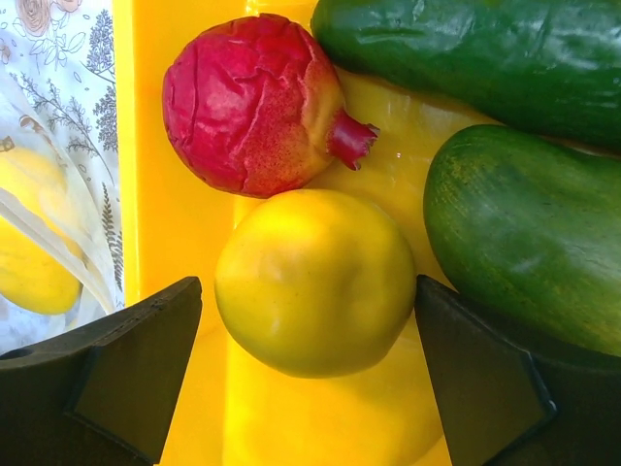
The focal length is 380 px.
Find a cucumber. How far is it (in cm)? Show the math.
Location: (522, 208)
Endpoints: (509, 314), (559, 144)
Size in pixels = √((559 - 509)² + (314 - 144)²) = 177 px
Physical size ≈ 4.8 cm
Distance = focal length × physical size / size in pixels = 380 × 4.8 / 177 = 10.3 cm
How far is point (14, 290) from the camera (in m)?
0.250
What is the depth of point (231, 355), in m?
0.229
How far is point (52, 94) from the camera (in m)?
0.261
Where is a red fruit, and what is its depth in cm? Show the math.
Location: (257, 121)
Endpoints: (202, 33), (305, 183)
Size in pixels = √((305 - 202)² + (183 - 33)²) = 182 px
Physical size ≈ 5.9 cm
Distance = focal length × physical size / size in pixels = 380 × 5.9 / 182 = 12.3 cm
